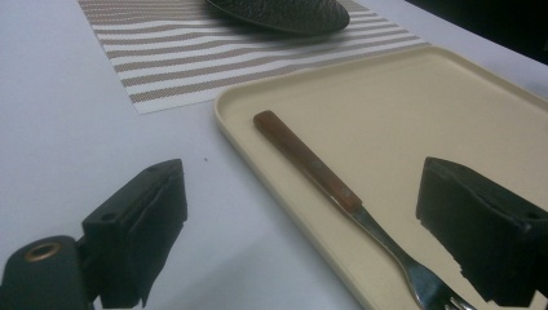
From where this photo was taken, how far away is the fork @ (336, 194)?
Approx. 172 mm.
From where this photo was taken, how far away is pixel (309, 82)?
Approx. 273 mm.
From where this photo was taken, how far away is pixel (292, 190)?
Approx. 176 mm.
